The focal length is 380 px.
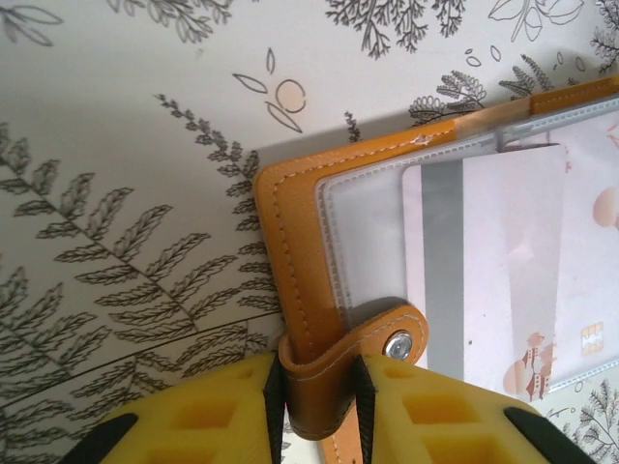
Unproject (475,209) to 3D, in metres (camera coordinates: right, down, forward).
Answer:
(0.044, -0.006, 0.103)

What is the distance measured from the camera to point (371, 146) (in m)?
0.090

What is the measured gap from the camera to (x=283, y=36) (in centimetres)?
8.2

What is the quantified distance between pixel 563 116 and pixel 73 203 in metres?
0.127

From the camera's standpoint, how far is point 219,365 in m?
0.088

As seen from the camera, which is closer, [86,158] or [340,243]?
[86,158]

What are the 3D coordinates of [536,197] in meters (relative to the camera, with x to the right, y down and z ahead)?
(0.066, -0.010, 0.110)

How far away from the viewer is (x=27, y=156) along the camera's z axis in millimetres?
64

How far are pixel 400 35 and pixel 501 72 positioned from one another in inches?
1.65

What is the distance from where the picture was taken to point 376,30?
0.094m

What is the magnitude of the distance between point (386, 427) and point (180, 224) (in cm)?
5.5

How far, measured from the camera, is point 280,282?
0.087 meters

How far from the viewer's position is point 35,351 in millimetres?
69

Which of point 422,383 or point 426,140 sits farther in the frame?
point 426,140

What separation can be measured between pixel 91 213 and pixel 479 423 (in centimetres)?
7.7

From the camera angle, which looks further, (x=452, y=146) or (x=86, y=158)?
(x=452, y=146)

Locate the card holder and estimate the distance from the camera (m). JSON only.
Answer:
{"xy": [289, 242], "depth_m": 0.085}

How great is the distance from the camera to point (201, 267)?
8.2 cm
